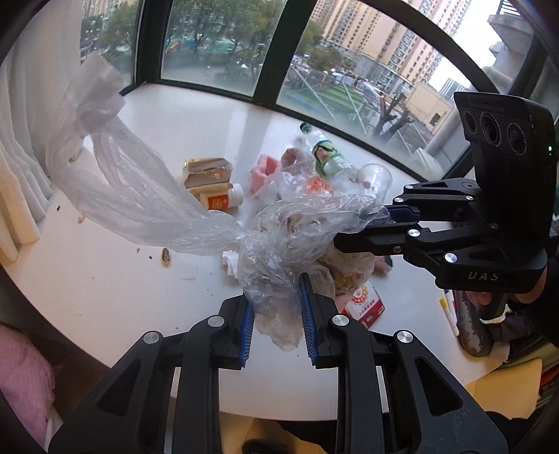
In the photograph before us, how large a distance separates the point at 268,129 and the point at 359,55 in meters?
0.388

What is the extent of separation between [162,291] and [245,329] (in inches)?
9.56

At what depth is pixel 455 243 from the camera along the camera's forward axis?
3.49 inches

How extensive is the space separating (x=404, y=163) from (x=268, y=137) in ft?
1.898

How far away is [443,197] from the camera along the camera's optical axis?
127 millimetres

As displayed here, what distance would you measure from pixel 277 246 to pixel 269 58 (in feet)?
2.208

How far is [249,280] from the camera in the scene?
4.18 inches

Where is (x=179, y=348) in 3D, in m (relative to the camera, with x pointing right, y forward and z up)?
(-0.036, 0.064, -0.044)

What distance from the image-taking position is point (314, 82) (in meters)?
0.581

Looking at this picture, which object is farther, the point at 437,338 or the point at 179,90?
the point at 179,90

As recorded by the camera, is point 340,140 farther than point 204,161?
Yes

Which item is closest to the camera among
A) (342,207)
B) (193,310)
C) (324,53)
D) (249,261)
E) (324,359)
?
(324,359)

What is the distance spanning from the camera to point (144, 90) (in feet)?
1.816

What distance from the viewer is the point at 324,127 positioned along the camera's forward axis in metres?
0.691

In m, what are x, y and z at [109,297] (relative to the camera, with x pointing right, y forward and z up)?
(-0.240, 0.224, -0.101)

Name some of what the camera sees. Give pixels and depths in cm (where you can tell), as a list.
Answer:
- white table (115, 290): 23.4 cm
- clear plastic bag (293, 241)
- red-and-white package (365, 304): 33.6 cm

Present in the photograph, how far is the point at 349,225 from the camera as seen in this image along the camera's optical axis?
127 millimetres

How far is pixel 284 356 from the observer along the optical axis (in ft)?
0.863
